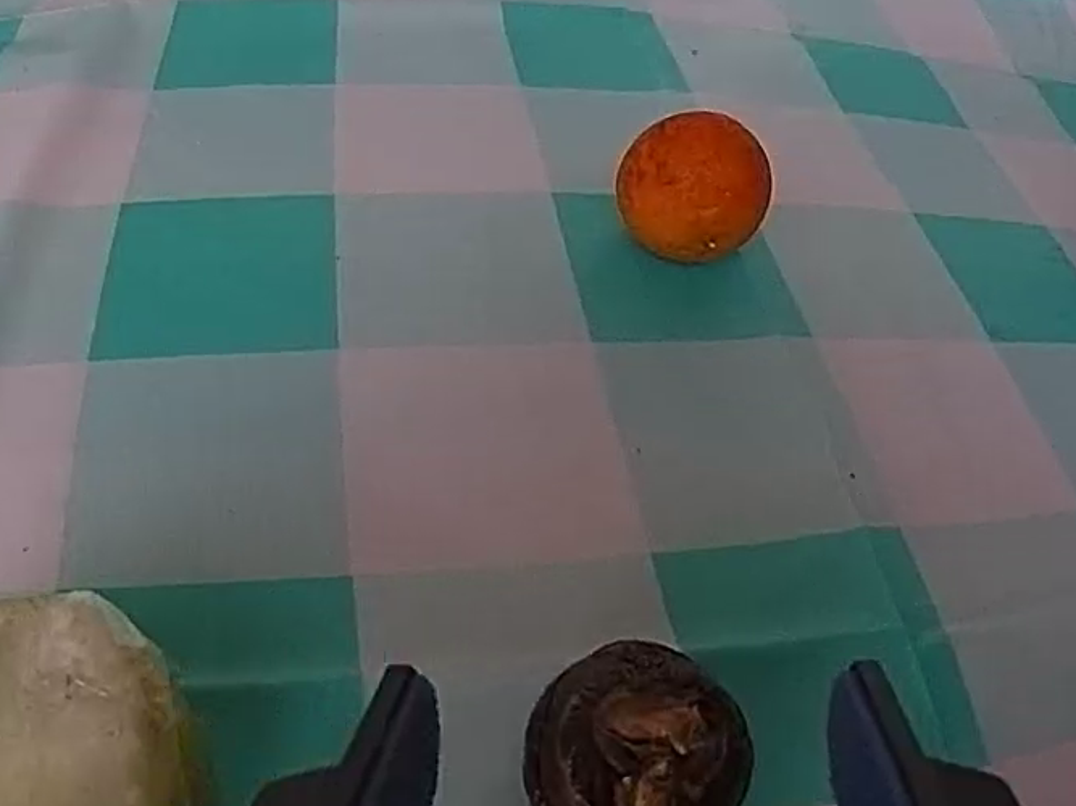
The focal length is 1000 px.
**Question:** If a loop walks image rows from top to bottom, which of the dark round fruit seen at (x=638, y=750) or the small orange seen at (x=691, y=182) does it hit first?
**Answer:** the small orange

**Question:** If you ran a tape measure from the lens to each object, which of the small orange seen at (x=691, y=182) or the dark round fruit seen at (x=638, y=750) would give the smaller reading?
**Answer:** the dark round fruit

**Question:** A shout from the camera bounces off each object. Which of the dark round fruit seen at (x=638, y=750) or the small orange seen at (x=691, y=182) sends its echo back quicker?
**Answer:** the dark round fruit

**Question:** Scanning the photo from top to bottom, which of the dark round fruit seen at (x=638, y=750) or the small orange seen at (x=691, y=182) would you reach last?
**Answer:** the dark round fruit

